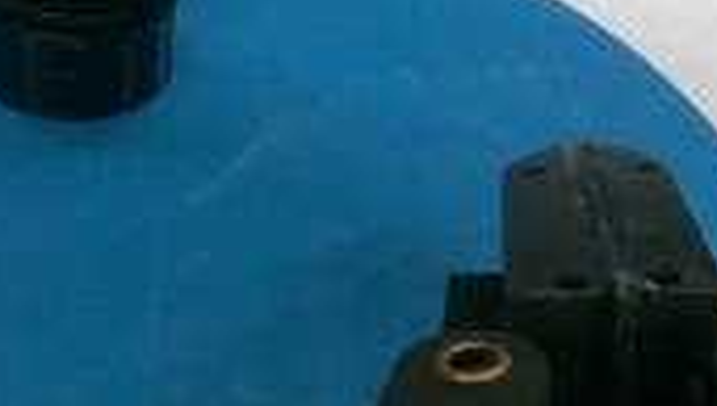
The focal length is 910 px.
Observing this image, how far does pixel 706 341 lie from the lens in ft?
0.244

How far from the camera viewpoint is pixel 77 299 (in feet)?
0.337

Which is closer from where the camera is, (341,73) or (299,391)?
(299,391)

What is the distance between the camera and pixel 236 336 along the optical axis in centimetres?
10.2

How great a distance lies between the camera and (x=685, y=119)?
14.4 centimetres

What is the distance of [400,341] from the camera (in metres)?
0.105

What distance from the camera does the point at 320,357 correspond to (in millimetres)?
102

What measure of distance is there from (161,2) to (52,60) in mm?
14

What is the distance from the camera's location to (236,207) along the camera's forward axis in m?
0.115

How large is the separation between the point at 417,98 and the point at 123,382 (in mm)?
59

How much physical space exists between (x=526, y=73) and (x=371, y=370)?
0.062 meters

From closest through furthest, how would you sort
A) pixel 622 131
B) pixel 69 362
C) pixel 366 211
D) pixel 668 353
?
pixel 668 353 → pixel 69 362 → pixel 366 211 → pixel 622 131

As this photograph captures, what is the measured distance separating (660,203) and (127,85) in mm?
67

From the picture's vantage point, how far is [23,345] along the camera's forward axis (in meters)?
0.098

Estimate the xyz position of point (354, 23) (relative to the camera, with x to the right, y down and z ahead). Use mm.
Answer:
(0, -27, 143)

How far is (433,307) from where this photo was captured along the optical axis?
0.359 feet

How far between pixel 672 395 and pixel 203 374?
4.9 centimetres

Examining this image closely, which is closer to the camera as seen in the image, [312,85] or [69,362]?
[69,362]

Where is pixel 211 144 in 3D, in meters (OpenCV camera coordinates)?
(-0.018, -0.007, 0.121)

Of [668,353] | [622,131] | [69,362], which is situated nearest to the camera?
[668,353]

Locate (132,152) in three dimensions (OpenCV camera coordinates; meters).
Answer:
(-0.027, -0.006, 0.118)
